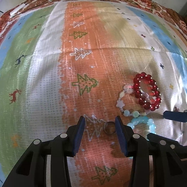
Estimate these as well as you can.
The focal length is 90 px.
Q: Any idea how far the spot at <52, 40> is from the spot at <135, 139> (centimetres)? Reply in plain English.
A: The spot at <52, 40> and the spot at <135, 139> are 24.1 centimeters apart.
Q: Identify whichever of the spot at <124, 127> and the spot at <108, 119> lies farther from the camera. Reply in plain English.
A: As for the spot at <124, 127> and the spot at <108, 119>, the farther away is the spot at <108, 119>.
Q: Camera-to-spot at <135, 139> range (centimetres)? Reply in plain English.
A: In camera coordinates, the spot at <135, 139> has a depth of 6.7 centimeters.
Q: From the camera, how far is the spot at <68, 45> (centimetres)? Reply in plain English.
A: Seen from the camera, the spot at <68, 45> lies at a depth of 17.5 centimeters.
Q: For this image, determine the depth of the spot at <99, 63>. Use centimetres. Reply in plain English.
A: The camera depth at the spot at <99, 63> is 16.4 centimeters.
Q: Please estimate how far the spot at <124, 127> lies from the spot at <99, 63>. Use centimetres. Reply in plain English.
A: Taking depth into account, the spot at <124, 127> and the spot at <99, 63> are 12.0 centimeters apart.
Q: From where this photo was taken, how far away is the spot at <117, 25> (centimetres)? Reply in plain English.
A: Looking through the camera, the spot at <117, 25> is about 21.7 centimeters away.
